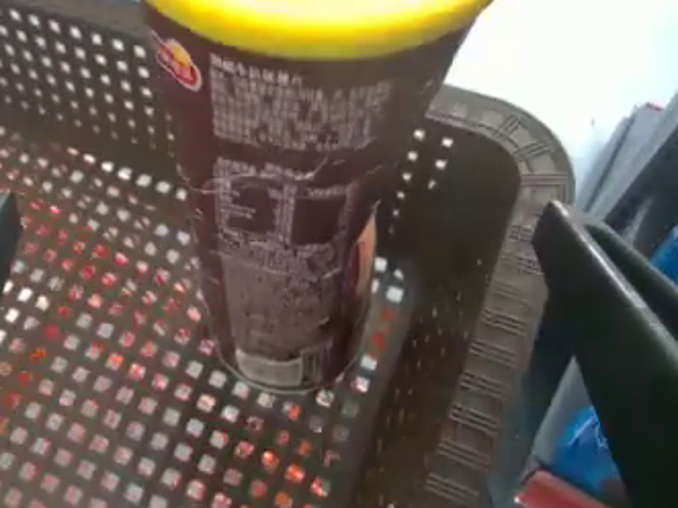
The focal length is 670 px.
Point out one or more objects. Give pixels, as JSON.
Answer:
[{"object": "chips can", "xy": [289, 148]}]

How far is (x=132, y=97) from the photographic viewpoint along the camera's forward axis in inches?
11.09

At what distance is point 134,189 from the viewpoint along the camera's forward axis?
12.75 inches

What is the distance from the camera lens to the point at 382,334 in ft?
0.99

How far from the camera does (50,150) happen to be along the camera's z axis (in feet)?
1.08

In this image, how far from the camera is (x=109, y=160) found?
0.33m
